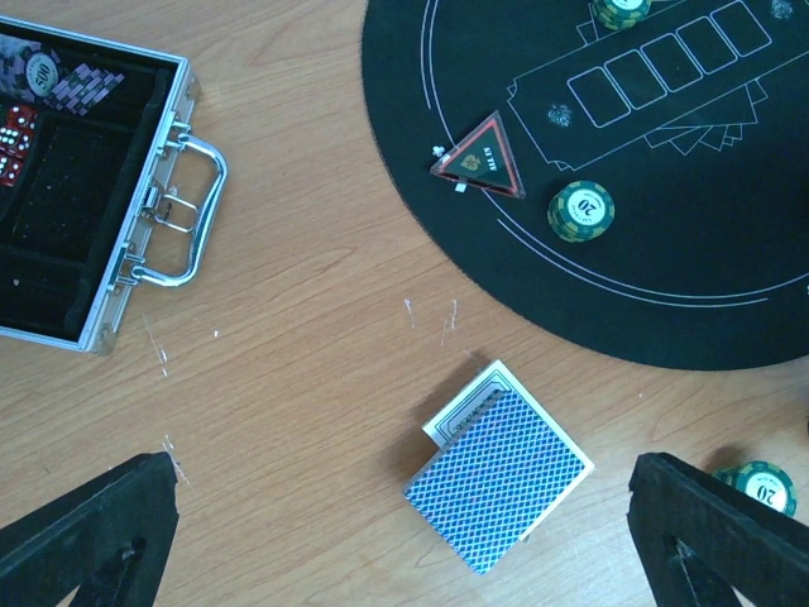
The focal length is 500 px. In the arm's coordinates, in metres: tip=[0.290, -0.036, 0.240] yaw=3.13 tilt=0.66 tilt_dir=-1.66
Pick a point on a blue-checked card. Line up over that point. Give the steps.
Blue-checked card: at (507, 467)
Spot straight below the gripper: (381, 440)
Error right in the image ≈ 0.072 m
Error up in the image ≈ -0.014 m
Image right, in the arm's axes = (cos(yaw), sin(yaw)) = (cos(3.13), sin(3.13)) = (-1.000, 0.012)
Image up, in the arm's axes = (-sin(yaw), cos(yaw)) = (-0.012, -1.000)
Move = error right * image right + error up * image up = 0.072 * (-1.000, 0.012) + (-0.014) * (-0.012, -1.000) = (-0.072, 0.015) m
Goal = tip + move = (0.290, -0.036) + (-0.072, 0.015) = (0.218, -0.021) m
Distance to move = sqrt((-0.072)^2 + 0.015^2) = 0.074 m
Already lined up (within 0.02 m)? 0.074 >= 0.02, so no
